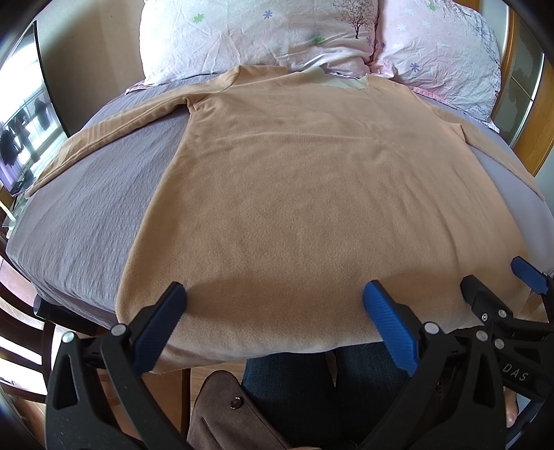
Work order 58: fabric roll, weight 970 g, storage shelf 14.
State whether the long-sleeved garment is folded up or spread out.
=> It is spread out flat, with its lower edge hanging over the front.
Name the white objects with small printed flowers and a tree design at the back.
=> They are pillows.
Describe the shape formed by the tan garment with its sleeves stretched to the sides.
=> It forms a broad T shape.
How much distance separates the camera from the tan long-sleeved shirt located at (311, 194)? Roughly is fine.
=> 15 centimetres.
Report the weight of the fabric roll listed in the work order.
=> The fabric roll's listed weight is 970 g.
